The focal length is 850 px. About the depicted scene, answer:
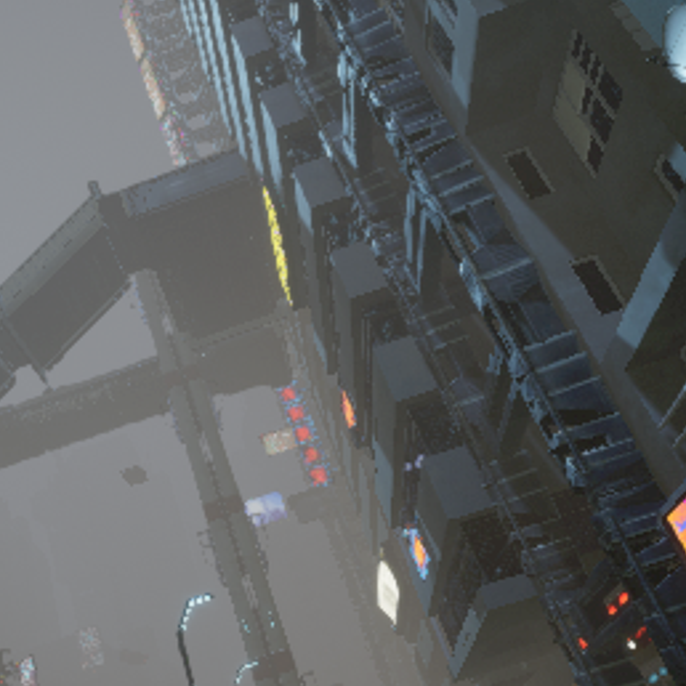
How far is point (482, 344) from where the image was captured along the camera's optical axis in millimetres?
20625

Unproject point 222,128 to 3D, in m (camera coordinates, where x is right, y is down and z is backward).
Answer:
(-9.16, -15.17, -62.98)

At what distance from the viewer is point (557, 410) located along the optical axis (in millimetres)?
13458

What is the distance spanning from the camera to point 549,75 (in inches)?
744

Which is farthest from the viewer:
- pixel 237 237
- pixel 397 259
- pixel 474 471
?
pixel 237 237

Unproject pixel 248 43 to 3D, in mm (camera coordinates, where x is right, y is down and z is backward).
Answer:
(-3006, -8660, -26150)

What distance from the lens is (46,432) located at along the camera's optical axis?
174 feet

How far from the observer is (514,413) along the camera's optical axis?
16.0m

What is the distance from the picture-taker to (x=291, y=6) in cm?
2316

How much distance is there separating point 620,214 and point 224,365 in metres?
39.0

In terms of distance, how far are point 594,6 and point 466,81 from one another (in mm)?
2601

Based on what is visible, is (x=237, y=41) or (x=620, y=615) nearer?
(x=620, y=615)

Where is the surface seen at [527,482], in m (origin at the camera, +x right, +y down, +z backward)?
(3.48, 2.86, -17.76)

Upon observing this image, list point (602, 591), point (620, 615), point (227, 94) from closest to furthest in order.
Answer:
point (620, 615), point (602, 591), point (227, 94)

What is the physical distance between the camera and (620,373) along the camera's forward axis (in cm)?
1614

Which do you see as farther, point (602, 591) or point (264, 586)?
point (264, 586)

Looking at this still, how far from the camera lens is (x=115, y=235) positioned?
3816 centimetres

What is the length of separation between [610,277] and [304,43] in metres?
10.3

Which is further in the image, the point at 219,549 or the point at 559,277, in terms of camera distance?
the point at 219,549

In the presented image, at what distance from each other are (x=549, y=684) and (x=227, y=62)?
22.7 metres

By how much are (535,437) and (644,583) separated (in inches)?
292

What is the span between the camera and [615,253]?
711 inches

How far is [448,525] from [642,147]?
8.00m
